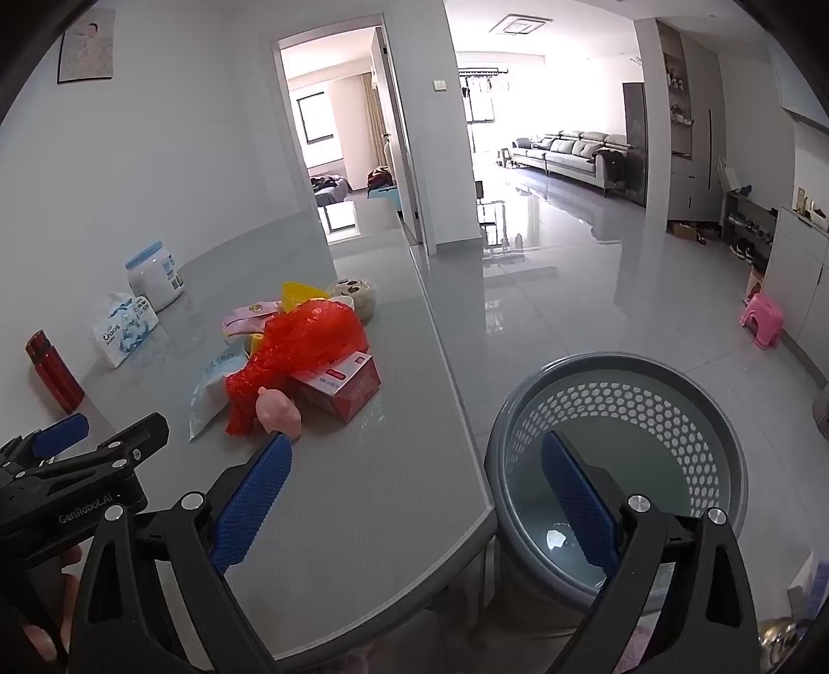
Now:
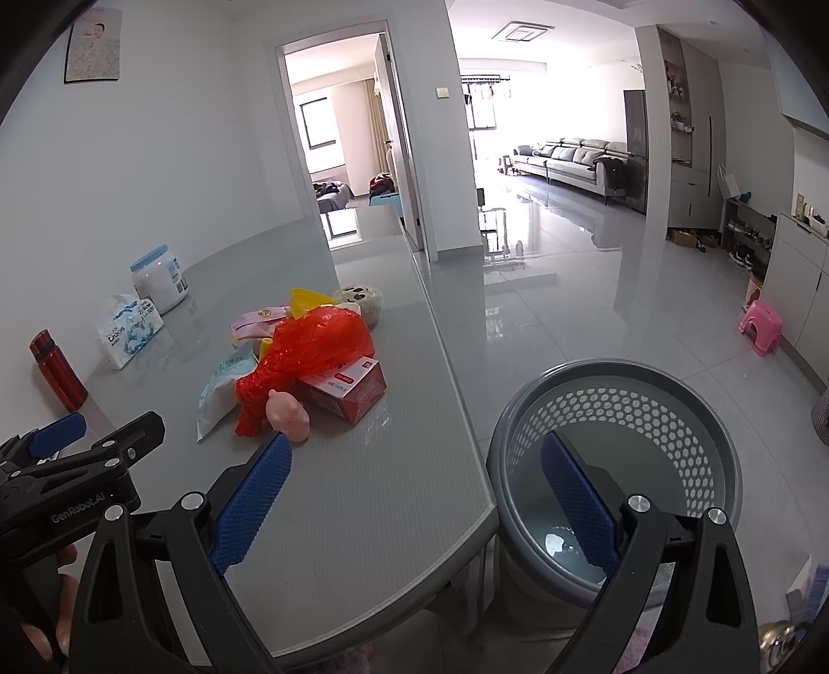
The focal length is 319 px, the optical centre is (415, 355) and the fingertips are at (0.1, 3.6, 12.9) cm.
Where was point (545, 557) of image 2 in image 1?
[545, 560]
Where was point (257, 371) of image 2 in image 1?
[246, 369]
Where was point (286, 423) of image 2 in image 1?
[276, 422]
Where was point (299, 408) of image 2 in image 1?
[290, 406]
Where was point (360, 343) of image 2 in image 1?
[352, 338]
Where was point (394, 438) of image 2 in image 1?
[389, 436]
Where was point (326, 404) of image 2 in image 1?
[318, 401]
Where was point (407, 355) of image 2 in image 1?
[402, 350]
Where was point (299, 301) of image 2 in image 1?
[291, 295]
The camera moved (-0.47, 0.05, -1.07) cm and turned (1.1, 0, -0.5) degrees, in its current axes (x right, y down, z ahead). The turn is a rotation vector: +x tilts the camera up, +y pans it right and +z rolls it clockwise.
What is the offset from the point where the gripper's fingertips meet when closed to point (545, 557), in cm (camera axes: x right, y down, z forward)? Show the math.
Same point in image 1: (545, 560)
Lens distortion: too large to triangulate
Depth by eye ≈ 17.0 cm
Right of the camera ≈ 8.8 cm
Down from the camera ≈ 13.6 cm
From the fingertips = (right, down, depth) - fingertips = (8.8, 13.6, 17.0) - (0.1, 3.6, 12.9) = (8.7, 10.0, 4.1) cm
Would closing now pinch that exact spot? no
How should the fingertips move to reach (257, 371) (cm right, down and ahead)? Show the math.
Same point in image 1: (246, 369)
Lens distortion: too large to triangulate
Depth by eye ≈ 25.9 cm
Right of the camera ≈ -14.1 cm
Down from the camera ≈ 1.5 cm
From the fingertips = (right, down, depth) - fingertips = (-14.1, 1.5, 25.9) - (0.1, 3.6, 12.9) = (-14.2, -2.1, 13.0) cm
Would closing now pinch that exact spot? no
